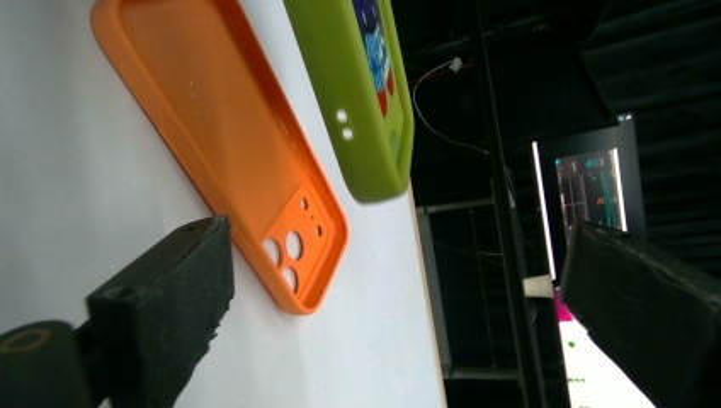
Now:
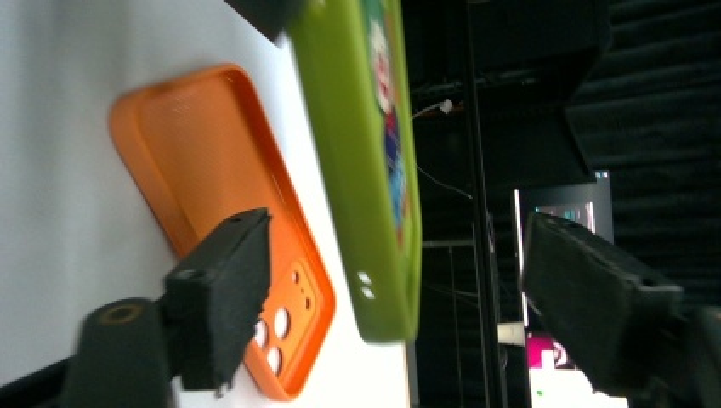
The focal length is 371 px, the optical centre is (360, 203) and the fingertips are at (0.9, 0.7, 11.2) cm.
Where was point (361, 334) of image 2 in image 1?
[349, 190]
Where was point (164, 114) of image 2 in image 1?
[149, 24]
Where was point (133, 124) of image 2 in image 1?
[116, 24]
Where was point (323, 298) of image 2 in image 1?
[334, 226]
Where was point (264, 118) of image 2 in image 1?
[255, 40]
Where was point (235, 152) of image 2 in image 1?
[228, 72]
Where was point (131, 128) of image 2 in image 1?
[115, 27]
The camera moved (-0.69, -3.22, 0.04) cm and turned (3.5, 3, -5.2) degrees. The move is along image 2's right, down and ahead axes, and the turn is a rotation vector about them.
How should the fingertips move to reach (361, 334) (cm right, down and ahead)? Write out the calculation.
In image 1: (349, 190)
Lens distortion: small
Without the rotation = (349, 190) rotated by (-3.5, -3, 5.2) degrees = (330, 211)
Parallax in y = 211 - 334 = -123 px
Pixels from centre = 211 - 203 = 8 px
Depth = (focal length * move down - pixels from centre * move ahead) / parallax = (371 * (-3.22) - 8 * 0.04) / (-123) = (-1194.62 - 0.32) / (-123) = -1194.94 / (-123) = 9.7 cm
Right of the camera = (x - centre x) * depth / focal length = (361 - 360) * 9.7 / 371 = 0.0 cm
Down from the camera = (y - centre y) * depth / focal length = (334 - 203) * 9.7 / 371 = 3.4 cm
Offset = (right, down, depth) - fingertips = (0.0, 3.4, 9.7) - (0.9, 0.7, 11.2) = (-0.9, 2.7, -1.5) cm
Would closing now pinch that exact spot? no
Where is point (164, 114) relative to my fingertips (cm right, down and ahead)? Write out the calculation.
In image 1: (149, 24)
Lens distortion: small
Without the rotation = (149, 24) rotated by (-3.5, -3, 5.2) degrees = (145, 27)
Parallax in y = 27 - 114 = -87 px
Pixels from centre = 27 - 203 = -176 px
Depth = (focal length * move down - pixels from centre * move ahead) / parallax = (371 * (-3.22) - (-176) * 0.04) / (-87) = (-1194.62 - (-7.04)) / (-87) = -1187.58 / (-87) = 13.7 cm
Right of the camera = (x - centre x) * depth / focal length = (164 - 360) * 13.7 / 371 = -7.2 cm
Down from the camera = (y - centre y) * depth / focal length = (114 - 203) * 13.7 / 371 = -3.3 cm
Offset = (right, down, depth) - fingertips = (-7.2, -3.3, 13.7) - (0.9, 0.7, 11.2) = (-8.1, -4.0, 2.5) cm
Would closing now pinch that exact spot? no
